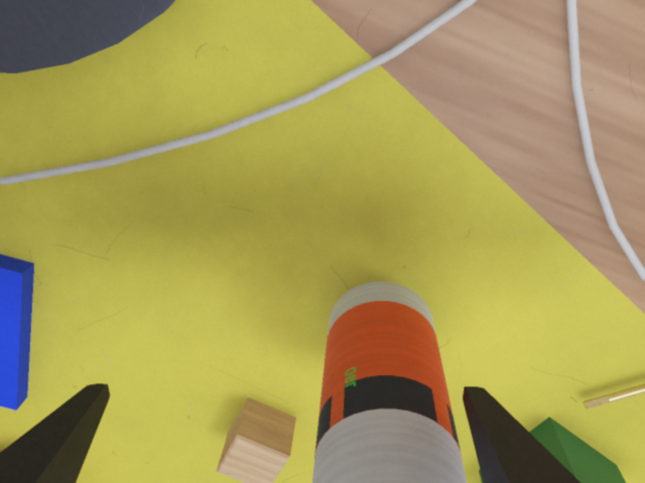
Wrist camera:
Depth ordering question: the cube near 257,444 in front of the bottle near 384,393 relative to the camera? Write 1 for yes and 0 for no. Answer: 0
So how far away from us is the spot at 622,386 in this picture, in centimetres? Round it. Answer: Approx. 23 centimetres.
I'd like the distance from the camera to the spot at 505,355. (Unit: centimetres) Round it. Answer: Approx. 23 centimetres.
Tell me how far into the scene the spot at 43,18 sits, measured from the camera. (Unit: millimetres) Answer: Approx. 174 millimetres.
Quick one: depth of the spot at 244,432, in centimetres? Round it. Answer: Approx. 23 centimetres.
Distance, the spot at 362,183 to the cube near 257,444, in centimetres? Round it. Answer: Approx. 12 centimetres.
